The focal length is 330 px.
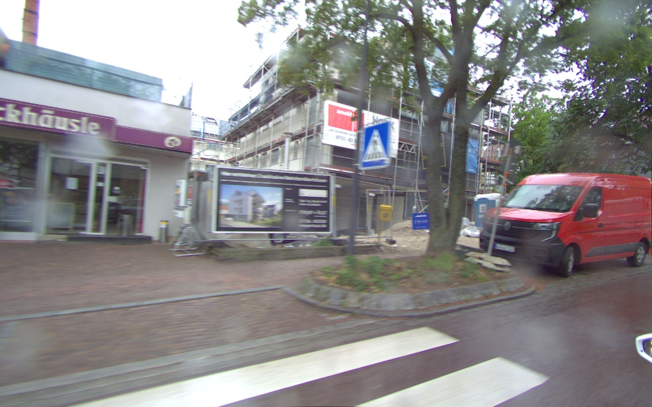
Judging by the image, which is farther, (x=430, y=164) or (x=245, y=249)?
(x=245, y=249)

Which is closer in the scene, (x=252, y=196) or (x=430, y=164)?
(x=430, y=164)

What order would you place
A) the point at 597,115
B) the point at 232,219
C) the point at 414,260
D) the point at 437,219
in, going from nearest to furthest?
the point at 414,260 → the point at 437,219 → the point at 232,219 → the point at 597,115

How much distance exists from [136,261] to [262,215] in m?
3.04

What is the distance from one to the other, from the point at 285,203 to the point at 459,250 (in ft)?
14.9

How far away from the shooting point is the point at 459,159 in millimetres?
7417

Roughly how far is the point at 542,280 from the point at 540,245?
934 mm

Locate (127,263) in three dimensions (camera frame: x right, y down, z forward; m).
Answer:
(-4.19, 1.14, 6.97)

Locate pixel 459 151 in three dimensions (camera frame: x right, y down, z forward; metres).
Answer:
(2.89, -1.16, 7.39)

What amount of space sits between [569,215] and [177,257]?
9077mm

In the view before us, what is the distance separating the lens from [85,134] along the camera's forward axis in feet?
29.1

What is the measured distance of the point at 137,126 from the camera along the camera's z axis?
9502 millimetres

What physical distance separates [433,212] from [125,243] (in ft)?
26.9

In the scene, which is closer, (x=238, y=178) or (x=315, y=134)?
(x=238, y=178)

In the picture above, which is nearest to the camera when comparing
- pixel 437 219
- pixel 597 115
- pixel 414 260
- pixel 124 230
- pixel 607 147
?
pixel 414 260

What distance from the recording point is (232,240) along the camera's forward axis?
8600mm

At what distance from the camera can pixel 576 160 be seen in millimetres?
17793

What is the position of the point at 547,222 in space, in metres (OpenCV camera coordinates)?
(4.96, 0.35, 7.57)

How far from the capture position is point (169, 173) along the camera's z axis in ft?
36.2

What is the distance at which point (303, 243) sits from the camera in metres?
9.06

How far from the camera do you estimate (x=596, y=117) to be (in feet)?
48.9

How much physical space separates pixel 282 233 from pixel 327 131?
267 inches

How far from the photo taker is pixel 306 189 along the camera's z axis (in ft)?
30.7
